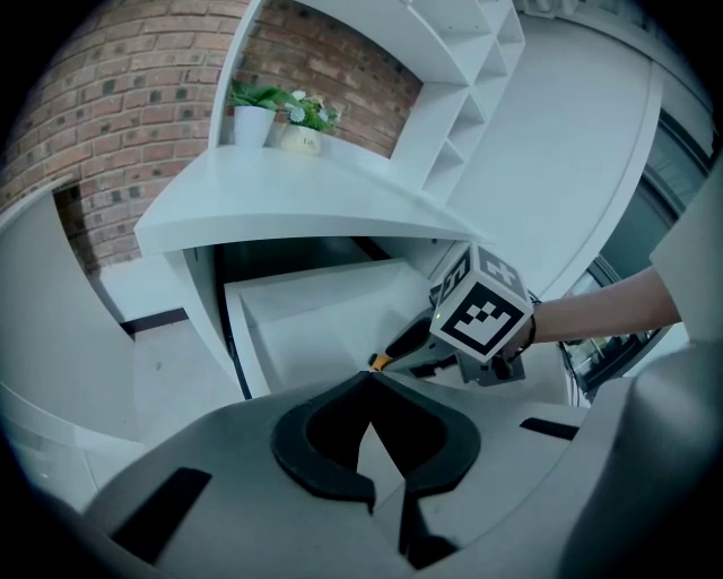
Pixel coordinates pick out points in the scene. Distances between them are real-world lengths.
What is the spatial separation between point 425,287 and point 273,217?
34.9cm

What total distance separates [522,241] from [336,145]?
1107mm

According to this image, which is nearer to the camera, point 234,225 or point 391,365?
point 234,225

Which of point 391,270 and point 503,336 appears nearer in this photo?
point 503,336

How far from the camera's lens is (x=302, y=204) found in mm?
101

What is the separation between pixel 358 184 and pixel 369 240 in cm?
25.1

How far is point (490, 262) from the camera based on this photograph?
0.120m

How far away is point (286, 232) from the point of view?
9.0 cm

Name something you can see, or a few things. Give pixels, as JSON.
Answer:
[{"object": "brick wall", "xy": [113, 123]}]

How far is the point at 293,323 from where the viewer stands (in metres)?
0.252

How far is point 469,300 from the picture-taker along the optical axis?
0.111 metres

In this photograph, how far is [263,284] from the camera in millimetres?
195

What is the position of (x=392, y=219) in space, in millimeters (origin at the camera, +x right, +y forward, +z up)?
(24, 143, 60)

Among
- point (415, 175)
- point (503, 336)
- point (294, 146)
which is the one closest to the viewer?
point (503, 336)

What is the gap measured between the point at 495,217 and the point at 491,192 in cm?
14.8

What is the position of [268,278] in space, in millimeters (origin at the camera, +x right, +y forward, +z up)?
(-125, 203, 12)

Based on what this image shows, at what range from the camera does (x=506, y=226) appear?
0.811m

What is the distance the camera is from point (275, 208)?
3.30 inches
